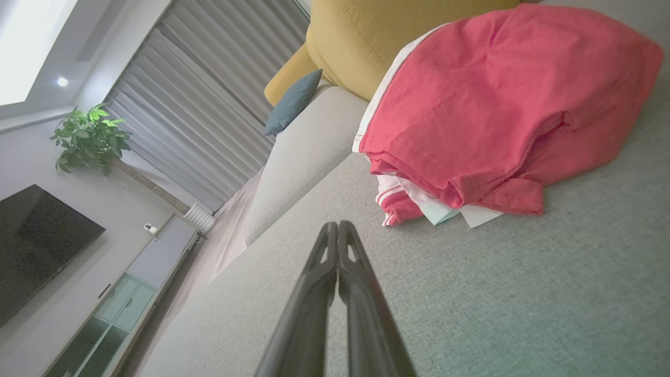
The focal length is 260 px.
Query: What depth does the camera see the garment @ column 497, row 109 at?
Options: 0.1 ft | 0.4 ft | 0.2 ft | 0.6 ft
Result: 0.6 ft
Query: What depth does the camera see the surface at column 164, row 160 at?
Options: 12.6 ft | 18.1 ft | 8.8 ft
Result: 12.6 ft
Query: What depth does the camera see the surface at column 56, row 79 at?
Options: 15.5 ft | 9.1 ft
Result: 9.1 ft
